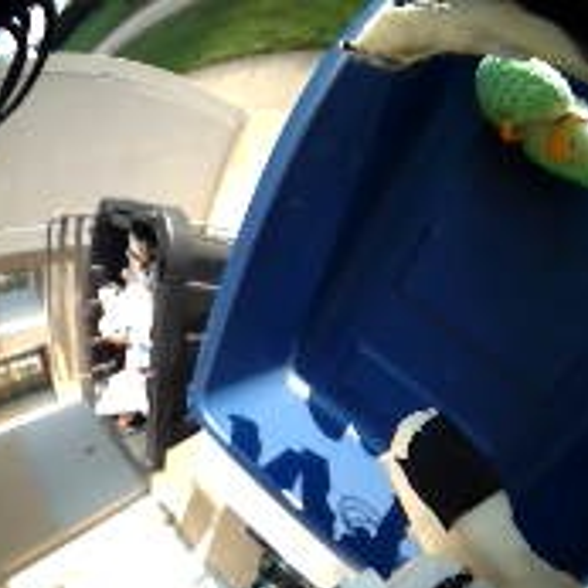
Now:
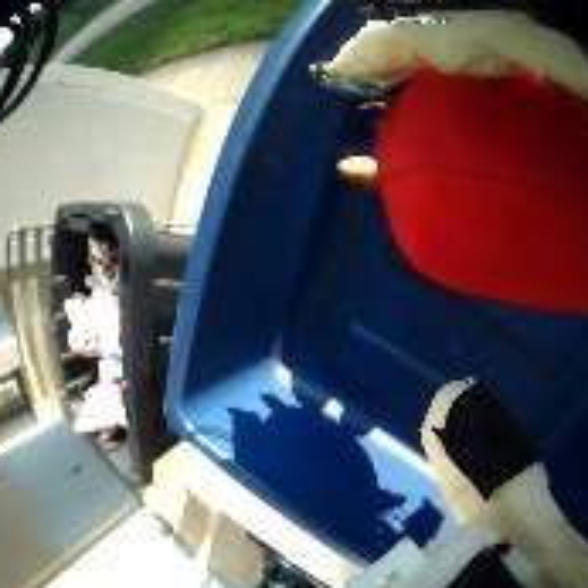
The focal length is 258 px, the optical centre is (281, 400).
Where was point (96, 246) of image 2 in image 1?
[136, 242]
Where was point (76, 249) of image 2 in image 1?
[115, 242]
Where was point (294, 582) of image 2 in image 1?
[286, 583]
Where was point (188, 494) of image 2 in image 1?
[196, 487]
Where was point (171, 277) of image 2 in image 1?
[205, 280]
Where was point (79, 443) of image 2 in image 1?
[96, 425]
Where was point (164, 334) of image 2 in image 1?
[193, 332]
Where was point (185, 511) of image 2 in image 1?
[190, 504]
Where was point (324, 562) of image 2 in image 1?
[321, 563]
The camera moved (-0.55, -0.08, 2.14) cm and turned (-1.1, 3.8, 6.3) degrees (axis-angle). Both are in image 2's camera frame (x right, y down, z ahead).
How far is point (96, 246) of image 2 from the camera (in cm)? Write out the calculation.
Same point in image 1: (136, 242)
Lens distortion: too large to triangulate
Depth by eye ≈ 31.4 cm
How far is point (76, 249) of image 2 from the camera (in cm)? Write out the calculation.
Same point in image 1: (115, 242)
Lens distortion: too large to triangulate
Depth by eye ≈ 41.3 cm
